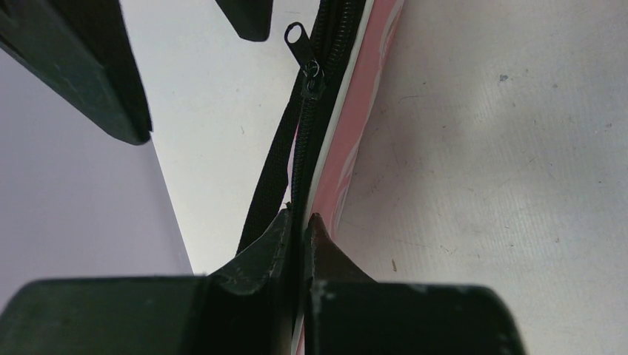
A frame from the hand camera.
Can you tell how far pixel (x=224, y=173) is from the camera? ~16.8 in.
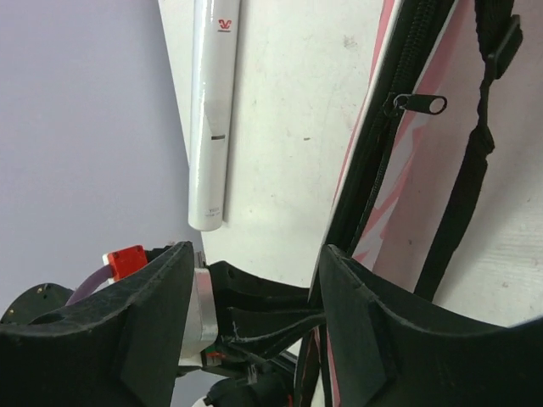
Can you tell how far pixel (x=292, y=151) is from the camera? ~20.2 in.
